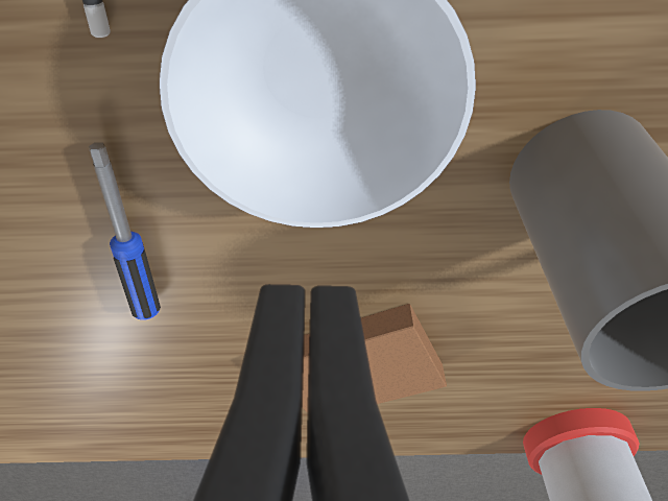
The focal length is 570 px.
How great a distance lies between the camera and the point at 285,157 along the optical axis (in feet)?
0.923

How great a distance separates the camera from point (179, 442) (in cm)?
49.4

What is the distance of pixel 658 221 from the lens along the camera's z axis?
222 mm

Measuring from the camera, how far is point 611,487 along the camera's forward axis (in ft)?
1.406

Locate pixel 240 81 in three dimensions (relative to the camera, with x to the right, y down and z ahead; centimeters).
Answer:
(-4.3, -7.8, 26.0)

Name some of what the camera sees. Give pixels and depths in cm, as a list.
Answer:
- mug [631,249]: 21.8 cm
- box [395,356]: 38.2 cm
- bowl [317,102]: 27.0 cm
- screwdriver [125,242]: 31.4 cm

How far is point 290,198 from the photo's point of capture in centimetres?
27.9

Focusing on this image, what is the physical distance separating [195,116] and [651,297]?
230 millimetres

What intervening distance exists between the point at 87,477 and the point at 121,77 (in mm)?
2370

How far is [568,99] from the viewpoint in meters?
0.278

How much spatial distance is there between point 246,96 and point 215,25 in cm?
4.0

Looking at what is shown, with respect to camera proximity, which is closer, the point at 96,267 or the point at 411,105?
the point at 411,105

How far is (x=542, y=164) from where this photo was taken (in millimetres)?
277

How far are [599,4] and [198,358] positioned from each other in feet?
1.071

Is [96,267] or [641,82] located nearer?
[641,82]

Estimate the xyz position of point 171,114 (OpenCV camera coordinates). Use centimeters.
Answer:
(-6.7, -5.6, 23.2)

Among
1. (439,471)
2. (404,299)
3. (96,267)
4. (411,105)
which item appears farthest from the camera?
(439,471)

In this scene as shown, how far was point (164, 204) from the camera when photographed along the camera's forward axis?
1.030 ft
